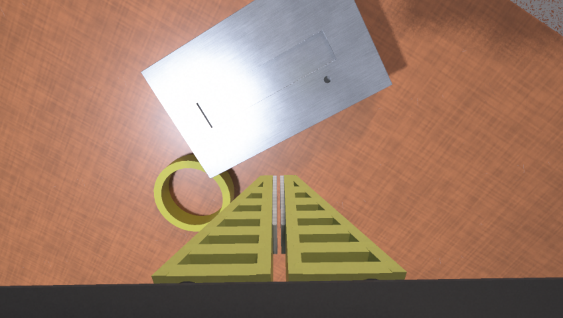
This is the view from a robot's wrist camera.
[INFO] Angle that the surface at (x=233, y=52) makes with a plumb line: 90 degrees
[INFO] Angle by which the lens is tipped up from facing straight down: 19 degrees
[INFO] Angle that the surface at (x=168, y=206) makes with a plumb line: 1 degree
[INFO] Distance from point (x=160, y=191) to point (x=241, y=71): 19 centimetres
